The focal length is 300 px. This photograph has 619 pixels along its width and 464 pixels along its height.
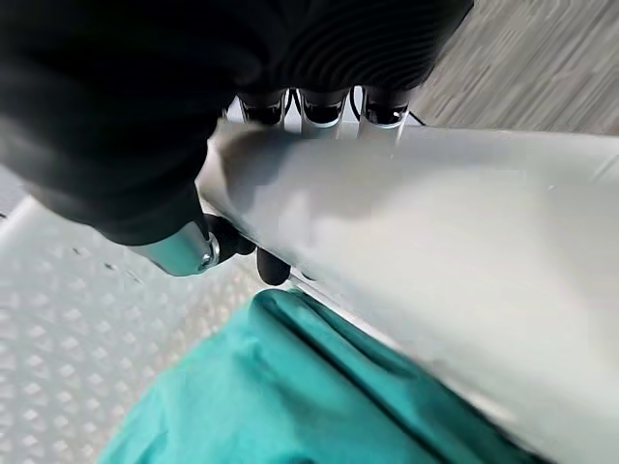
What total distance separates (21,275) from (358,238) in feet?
0.568

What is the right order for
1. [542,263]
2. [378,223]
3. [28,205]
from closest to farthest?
[542,263] < [378,223] < [28,205]

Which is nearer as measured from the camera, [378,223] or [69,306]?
[378,223]

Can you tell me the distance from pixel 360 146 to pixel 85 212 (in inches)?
2.65

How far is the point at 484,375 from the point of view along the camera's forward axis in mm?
62

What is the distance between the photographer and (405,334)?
0.075 meters

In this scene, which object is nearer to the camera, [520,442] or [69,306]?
[520,442]

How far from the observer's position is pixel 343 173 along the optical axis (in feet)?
0.269

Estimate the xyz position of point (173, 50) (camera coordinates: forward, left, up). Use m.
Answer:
(0.046, 0.018, 0.030)

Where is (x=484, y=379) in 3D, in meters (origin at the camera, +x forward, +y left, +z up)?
(0.063, -0.039, -0.027)

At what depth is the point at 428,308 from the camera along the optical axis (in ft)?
0.215

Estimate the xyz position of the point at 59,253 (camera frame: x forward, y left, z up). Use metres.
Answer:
(0.160, 0.123, -0.004)

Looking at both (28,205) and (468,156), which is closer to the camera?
(468,156)

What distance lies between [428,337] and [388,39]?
0.064 metres

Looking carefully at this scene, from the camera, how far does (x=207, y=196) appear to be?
11.2cm

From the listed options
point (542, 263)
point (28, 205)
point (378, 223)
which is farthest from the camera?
point (28, 205)

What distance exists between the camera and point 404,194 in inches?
2.75

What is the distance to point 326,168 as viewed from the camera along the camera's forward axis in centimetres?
8.6

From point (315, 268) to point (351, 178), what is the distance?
2.7cm

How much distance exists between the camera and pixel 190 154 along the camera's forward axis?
61 mm

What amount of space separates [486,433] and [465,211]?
0.053 m

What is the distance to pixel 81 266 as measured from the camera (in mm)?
167
